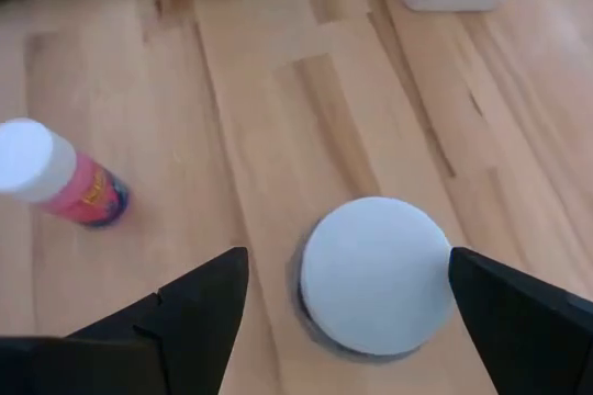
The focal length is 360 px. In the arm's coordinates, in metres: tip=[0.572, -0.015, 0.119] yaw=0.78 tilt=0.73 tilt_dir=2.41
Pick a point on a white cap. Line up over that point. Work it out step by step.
White cap: at (376, 273)
Spot straight below the gripper: (352, 263)
Offset right in the picture: about 0.007 m
Offset up in the picture: about -0.003 m
Picture right, in the arm's axes = (cos(yaw), sin(yaw)) = (cos(0.78), sin(0.78)) = (0.711, 0.703)
Picture up, in the arm's axes = (-sin(yaw), cos(yaw)) = (-0.703, 0.711)
Move = offset right * picture right + offset up * picture up = 0.007 * (0.711, 0.703) + (-0.003) * (-0.703, 0.711) = (0.007, 0.003) m
New position = tip + move = (0.572, -0.015) + (0.007, 0.003) = (0.579, -0.012) m
Length of the move = sqrt(0.007^2 + 0.003^2) = 0.008 m
Already lined up (within 0.02 m)? 0.008 < 0.02, so yes
